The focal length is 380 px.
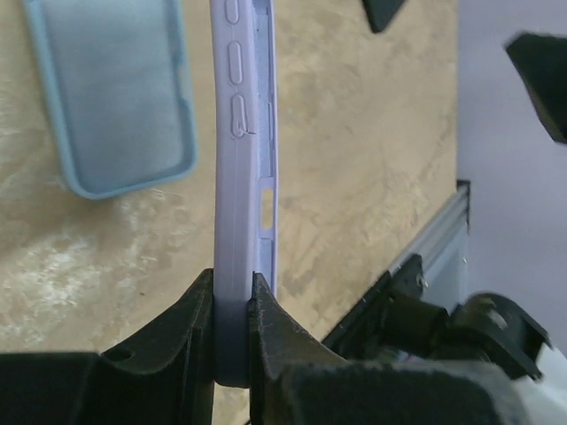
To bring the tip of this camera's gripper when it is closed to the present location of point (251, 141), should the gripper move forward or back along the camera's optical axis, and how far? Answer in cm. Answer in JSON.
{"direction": "back", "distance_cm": 4.1}

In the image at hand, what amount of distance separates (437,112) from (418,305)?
0.256 m

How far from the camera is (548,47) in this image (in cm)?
24.8

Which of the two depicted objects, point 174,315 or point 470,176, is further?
point 470,176

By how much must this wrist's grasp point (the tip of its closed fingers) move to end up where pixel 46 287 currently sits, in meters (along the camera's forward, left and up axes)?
(0.033, 0.099, -0.012)

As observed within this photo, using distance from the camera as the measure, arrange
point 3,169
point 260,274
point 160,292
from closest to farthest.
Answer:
point 260,274 < point 3,169 < point 160,292

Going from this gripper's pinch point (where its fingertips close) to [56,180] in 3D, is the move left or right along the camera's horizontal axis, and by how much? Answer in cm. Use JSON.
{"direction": "left", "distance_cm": 9.1}

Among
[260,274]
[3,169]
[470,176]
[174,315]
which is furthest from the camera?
[470,176]

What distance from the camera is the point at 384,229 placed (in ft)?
1.488

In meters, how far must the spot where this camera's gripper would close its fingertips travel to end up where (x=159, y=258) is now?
0.099

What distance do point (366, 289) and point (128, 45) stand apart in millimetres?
353

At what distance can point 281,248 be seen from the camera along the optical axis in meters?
0.314

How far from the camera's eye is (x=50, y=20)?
16.2 centimetres

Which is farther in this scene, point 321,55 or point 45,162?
point 321,55

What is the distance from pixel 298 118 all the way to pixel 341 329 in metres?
0.226

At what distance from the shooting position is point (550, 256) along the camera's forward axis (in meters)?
0.612

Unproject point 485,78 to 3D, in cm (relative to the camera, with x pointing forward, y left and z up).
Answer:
(55.7, -28.4, 18.9)

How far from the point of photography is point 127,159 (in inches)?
7.86

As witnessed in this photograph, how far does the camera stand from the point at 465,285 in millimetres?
712

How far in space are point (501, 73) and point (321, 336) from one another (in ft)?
1.441

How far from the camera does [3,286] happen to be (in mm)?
165

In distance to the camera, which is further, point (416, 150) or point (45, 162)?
point (416, 150)

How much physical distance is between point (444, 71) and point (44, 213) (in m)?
0.508

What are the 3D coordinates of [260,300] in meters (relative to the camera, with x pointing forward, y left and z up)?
(0.109, 0.007, -0.025)

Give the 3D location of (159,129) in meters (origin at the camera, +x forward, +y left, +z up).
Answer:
(0.211, 0.071, 0.047)

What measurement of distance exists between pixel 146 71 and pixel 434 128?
0.421 metres

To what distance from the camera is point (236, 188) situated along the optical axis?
107mm
